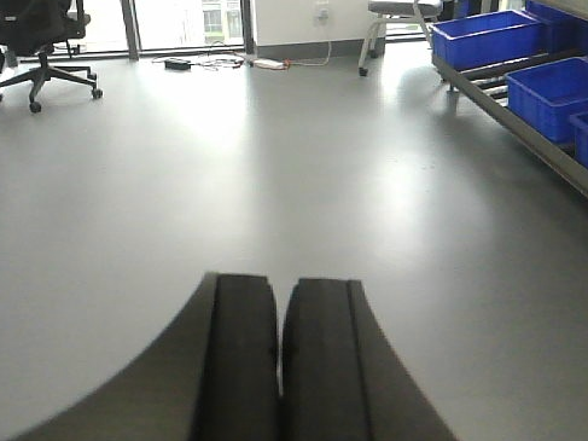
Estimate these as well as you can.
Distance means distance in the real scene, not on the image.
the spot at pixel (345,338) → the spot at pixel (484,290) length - 5.8 ft.
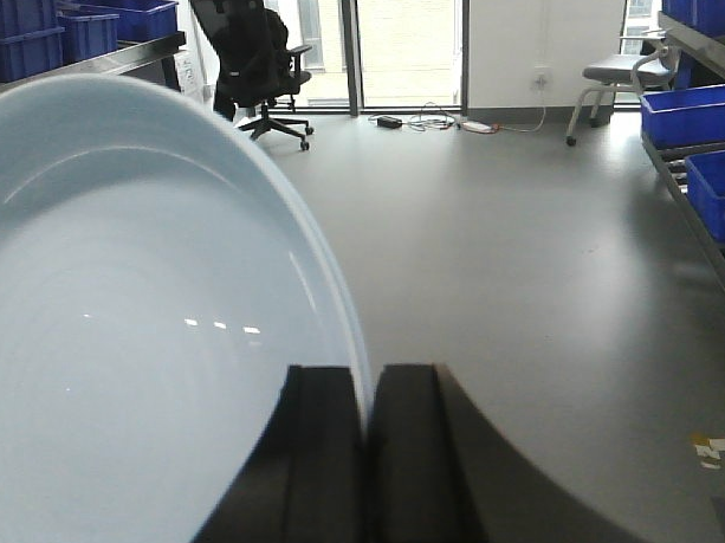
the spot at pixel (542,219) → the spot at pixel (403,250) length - 2.1 ft.
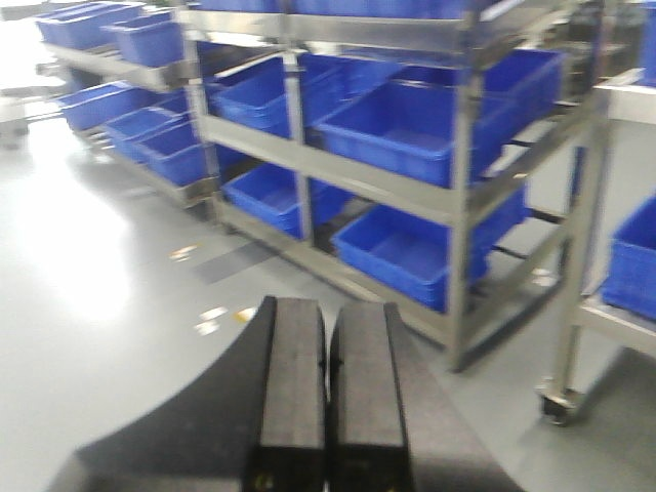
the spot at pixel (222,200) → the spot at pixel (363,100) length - 3.0 ft.
